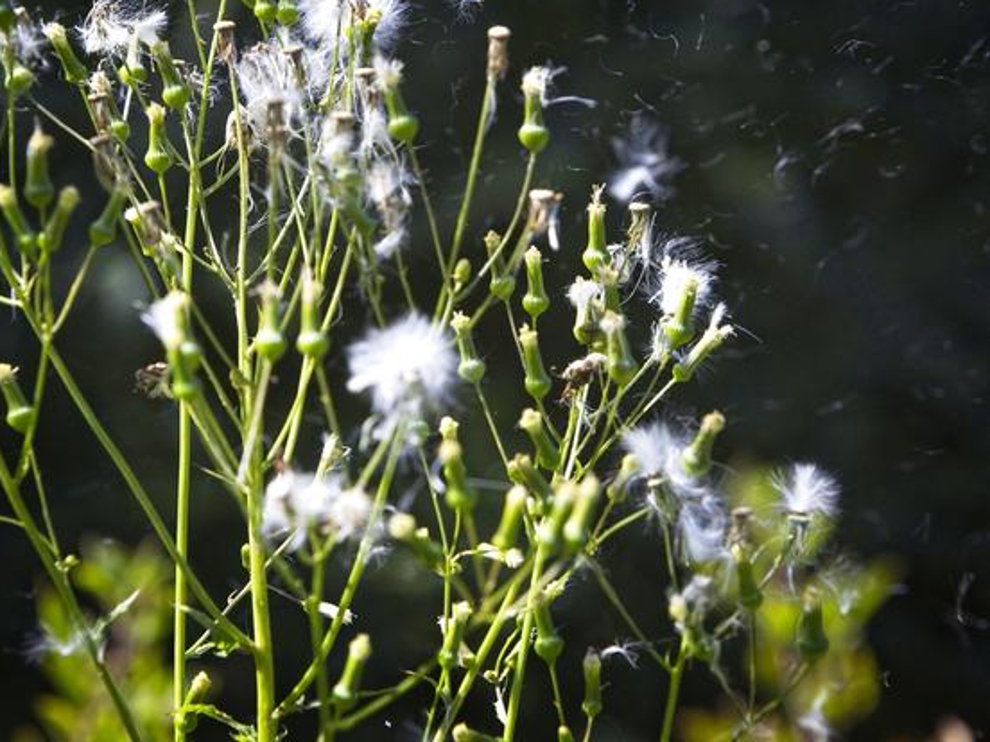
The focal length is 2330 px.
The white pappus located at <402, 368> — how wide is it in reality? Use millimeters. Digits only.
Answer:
17
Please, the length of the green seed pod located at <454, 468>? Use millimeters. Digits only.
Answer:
14
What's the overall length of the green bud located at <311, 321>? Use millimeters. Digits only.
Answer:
13
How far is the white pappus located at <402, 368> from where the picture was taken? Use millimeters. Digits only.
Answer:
355
